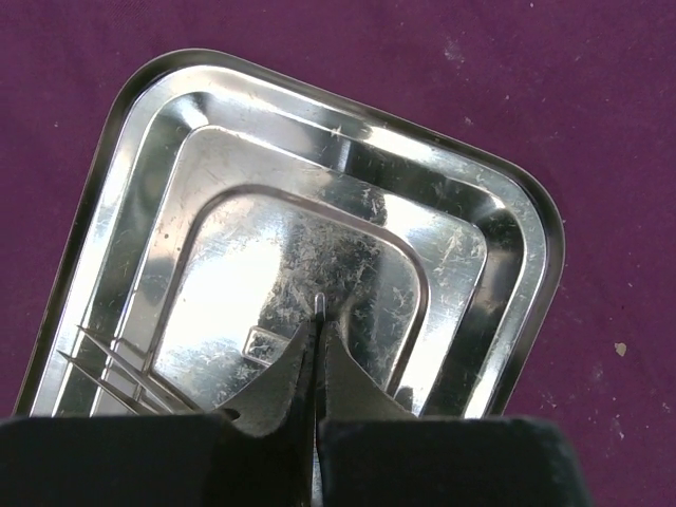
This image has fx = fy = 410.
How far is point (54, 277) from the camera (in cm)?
15.7
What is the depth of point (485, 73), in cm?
14.2
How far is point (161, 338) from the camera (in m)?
0.156
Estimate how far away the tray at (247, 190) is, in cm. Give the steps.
Actual size ≈ 17.3 cm
Edge pixels: (76, 219), (524, 360)
Size in pixels = √((524 - 76)² + (360 - 219)²) = 470 px
Distance from the camera = focal length · actual size / size in pixels = 410 · 17.3 / 470 = 15.1 cm
